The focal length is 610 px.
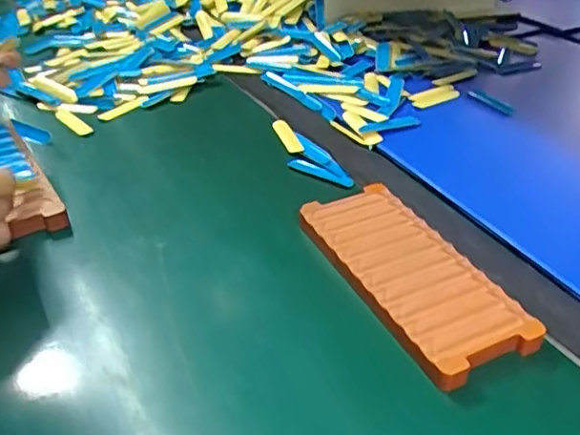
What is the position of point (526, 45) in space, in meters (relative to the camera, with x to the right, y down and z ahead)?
(0.303, -0.221, 0.784)

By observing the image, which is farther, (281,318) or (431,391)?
(281,318)

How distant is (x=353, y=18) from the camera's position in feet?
2.66

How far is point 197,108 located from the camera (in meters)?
0.66

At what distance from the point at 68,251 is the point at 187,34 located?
1.611 feet

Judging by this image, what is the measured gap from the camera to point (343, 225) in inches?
17.17

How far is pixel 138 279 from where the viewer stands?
40.4 cm

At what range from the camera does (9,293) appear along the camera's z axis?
0.41 meters

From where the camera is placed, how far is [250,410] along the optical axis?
0.33 metres

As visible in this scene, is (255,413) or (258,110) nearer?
(255,413)

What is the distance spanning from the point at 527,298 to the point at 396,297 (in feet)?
0.29

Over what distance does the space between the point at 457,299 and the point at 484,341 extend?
0.04 m

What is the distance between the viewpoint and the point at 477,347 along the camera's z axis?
1.126 ft

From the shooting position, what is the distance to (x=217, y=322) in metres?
0.38

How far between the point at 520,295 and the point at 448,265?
0.161ft

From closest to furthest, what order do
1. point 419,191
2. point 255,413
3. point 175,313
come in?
point 255,413 → point 175,313 → point 419,191

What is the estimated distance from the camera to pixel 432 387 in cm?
33.3

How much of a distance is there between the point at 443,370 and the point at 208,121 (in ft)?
1.26

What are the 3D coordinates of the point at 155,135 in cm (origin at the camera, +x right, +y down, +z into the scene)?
(-13.7, -8.3, 62.0)

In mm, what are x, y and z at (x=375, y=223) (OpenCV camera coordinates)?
(60, 4, 431)

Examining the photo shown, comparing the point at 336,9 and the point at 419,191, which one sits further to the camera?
the point at 336,9

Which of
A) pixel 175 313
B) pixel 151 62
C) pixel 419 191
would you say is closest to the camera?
pixel 175 313

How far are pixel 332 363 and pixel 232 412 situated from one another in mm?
66
